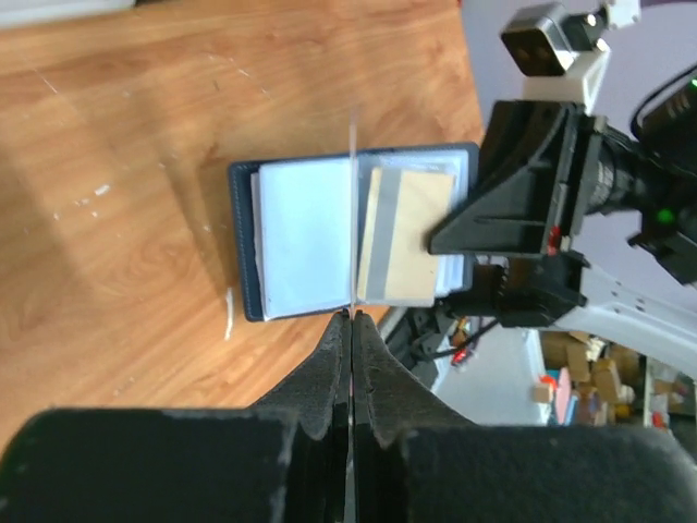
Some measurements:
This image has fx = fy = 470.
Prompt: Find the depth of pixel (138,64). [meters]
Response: 0.259 meters.

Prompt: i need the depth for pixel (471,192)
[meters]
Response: 0.308 meters.

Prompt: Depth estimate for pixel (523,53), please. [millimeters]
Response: 316 millimeters.

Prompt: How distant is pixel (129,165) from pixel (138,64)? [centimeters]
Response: 5.7 centimeters.

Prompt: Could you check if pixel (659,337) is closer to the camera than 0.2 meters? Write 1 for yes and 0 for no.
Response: 0

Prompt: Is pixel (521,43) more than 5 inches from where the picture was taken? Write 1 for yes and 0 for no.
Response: 1

